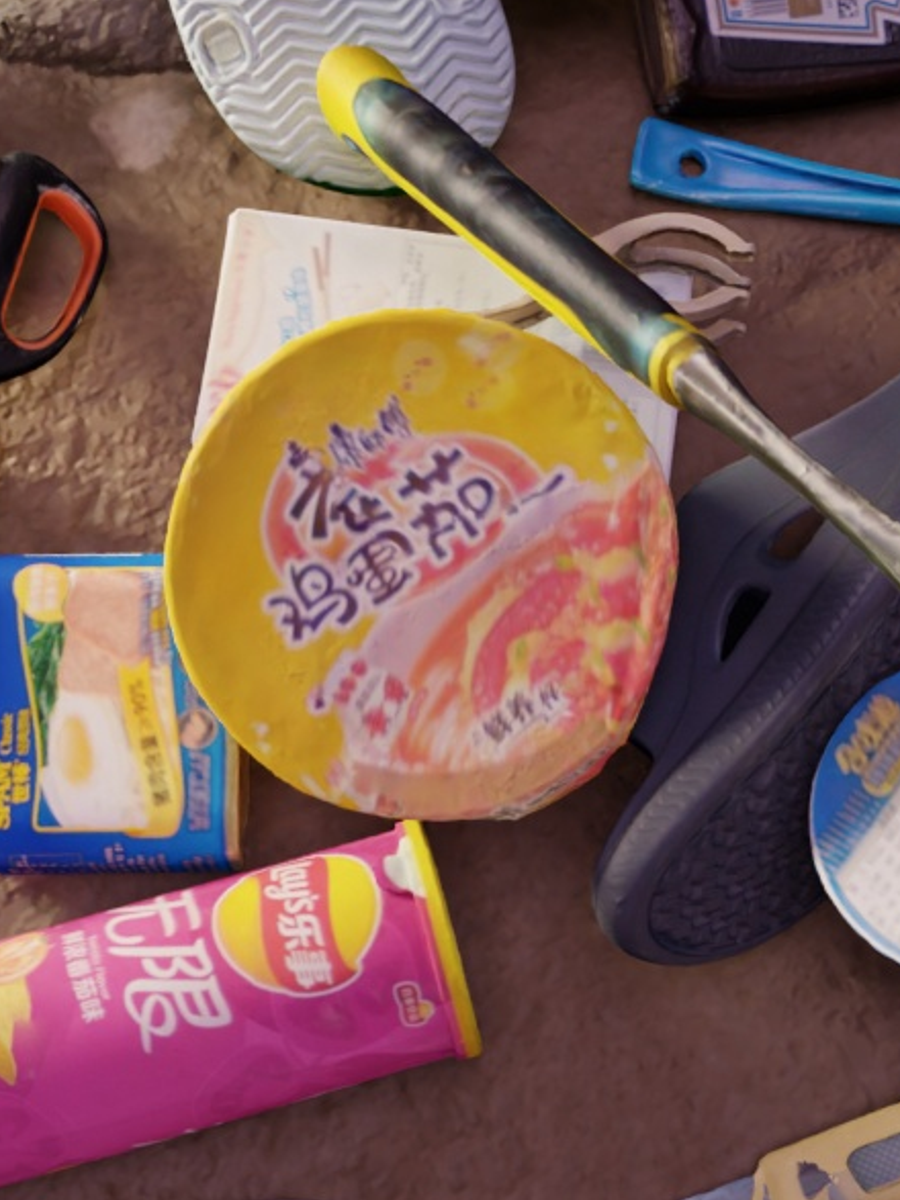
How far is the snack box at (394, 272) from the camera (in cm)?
62.4
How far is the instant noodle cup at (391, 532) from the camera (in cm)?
54.8
